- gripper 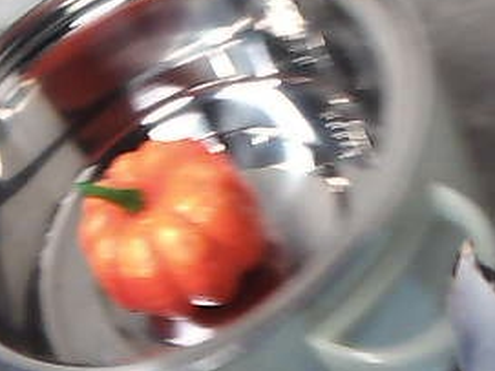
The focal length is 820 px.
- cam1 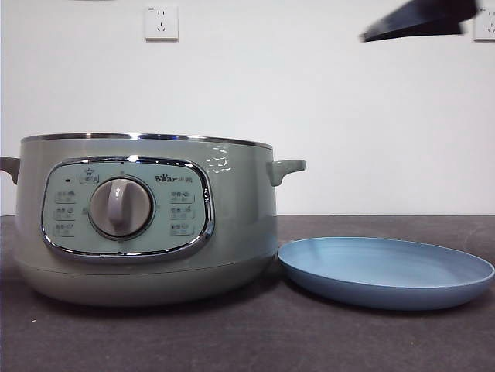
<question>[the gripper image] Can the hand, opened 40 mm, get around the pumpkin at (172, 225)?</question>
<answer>No</answer>
